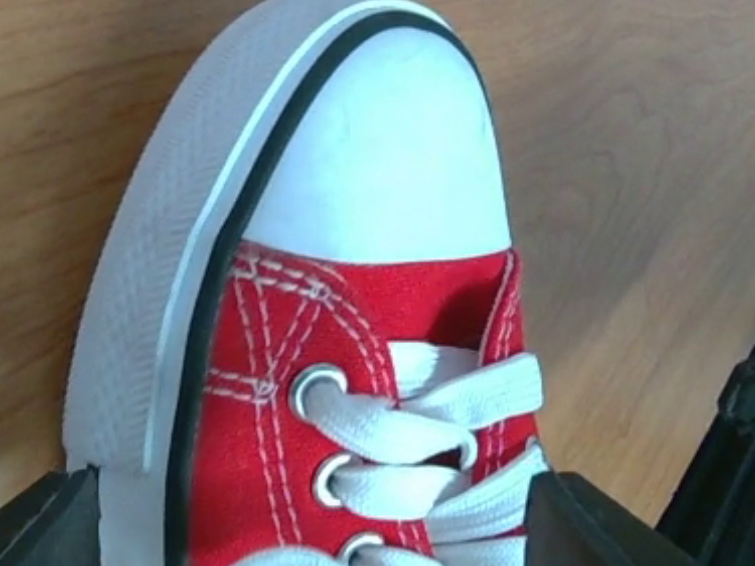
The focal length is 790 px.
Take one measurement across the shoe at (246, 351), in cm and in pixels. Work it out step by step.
True span ≈ 8.0 cm
Opposite edges: (74, 353), (523, 348)
Apparent span = sqrt((523 - 74)^2 + (353 - 348)^2) = 449 px
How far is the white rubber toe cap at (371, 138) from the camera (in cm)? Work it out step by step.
True span ≈ 3.5 cm
Opposite edges: (365, 43), (379, 262)
Apparent span = sqrt((379 - 365)^2 + (262 - 43)^2) = 219 px
Depth = focal length * true span / apparent span = 790 * 3.5 / 219 = 12.6 cm
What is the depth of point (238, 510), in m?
0.118
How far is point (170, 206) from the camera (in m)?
0.118
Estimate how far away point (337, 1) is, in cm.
13.2
